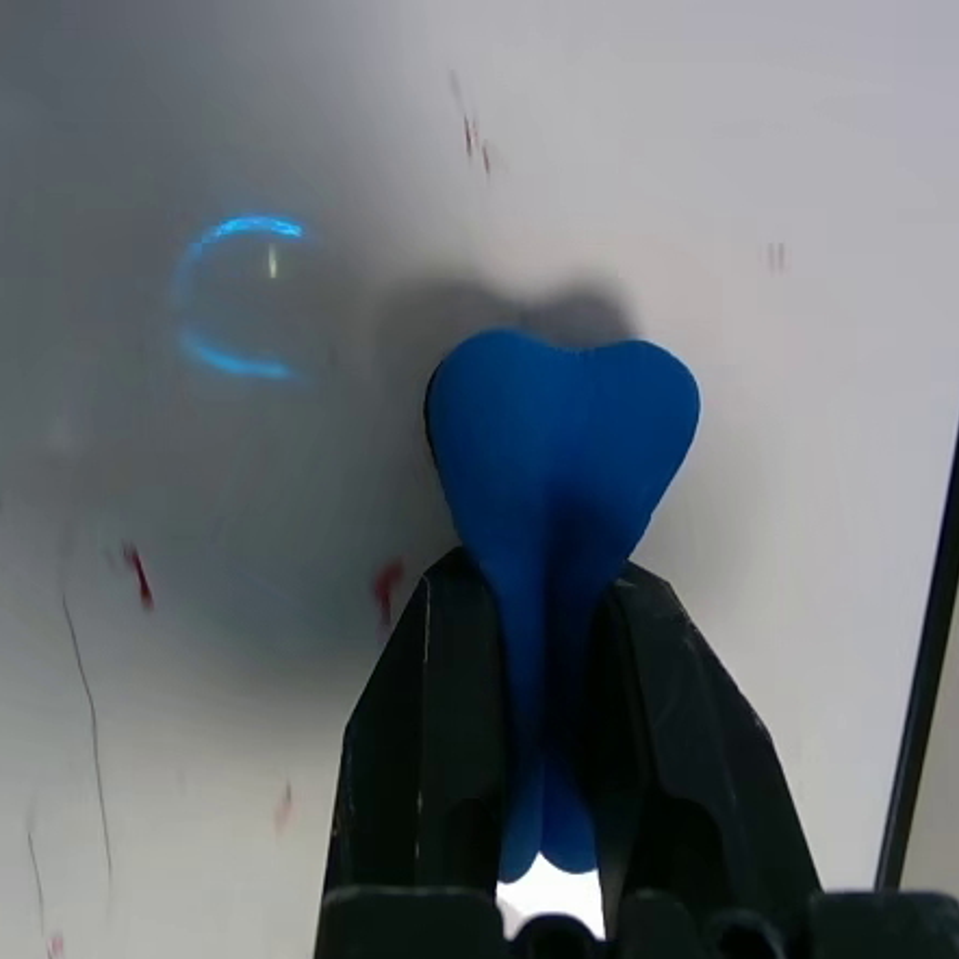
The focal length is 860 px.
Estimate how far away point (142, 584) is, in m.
0.12
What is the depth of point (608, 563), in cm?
11.1
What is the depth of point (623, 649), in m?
0.10
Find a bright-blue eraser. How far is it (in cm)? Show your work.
Position in the image: (556, 467)
Edges: (563, 348), (563, 866)
Apparent size = 866 − 348 = 518 px
Physical size ≈ 6.9 cm
Depth = focal length × physical size ÷ apparent size = 860 × 6.9 ÷ 518 = 11.5 cm
